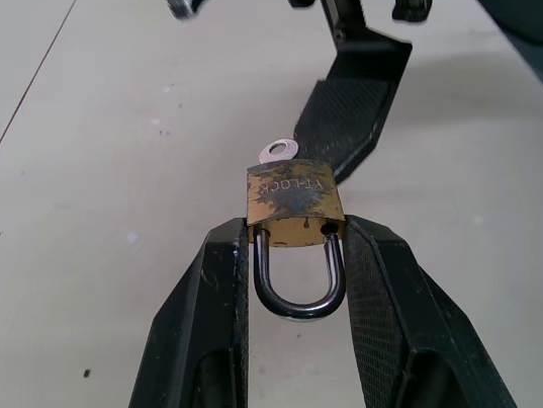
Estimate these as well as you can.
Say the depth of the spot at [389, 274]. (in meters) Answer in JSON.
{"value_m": 0.070}
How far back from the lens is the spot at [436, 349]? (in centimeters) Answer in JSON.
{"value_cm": 5.9}
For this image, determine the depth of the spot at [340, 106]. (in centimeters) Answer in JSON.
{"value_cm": 13.4}
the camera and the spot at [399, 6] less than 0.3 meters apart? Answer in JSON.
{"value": true}
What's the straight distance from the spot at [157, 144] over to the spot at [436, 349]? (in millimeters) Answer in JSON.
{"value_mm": 223}
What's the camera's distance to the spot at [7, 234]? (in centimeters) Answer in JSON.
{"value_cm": 20.8}
